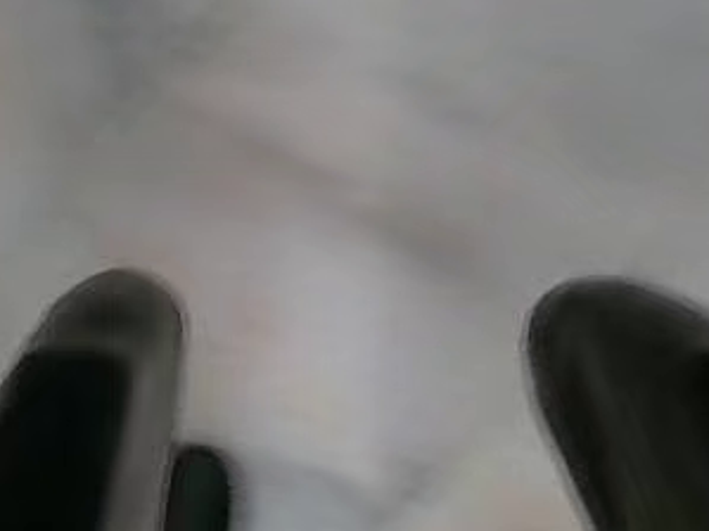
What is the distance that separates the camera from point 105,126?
0.64 m

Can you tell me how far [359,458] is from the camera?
65.9 cm

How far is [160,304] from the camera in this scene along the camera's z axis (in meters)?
0.12

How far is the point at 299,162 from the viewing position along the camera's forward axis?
0.65m

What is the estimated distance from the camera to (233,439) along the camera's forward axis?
65.2cm

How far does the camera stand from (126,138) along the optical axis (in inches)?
25.25

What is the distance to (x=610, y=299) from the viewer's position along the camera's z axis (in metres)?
0.11
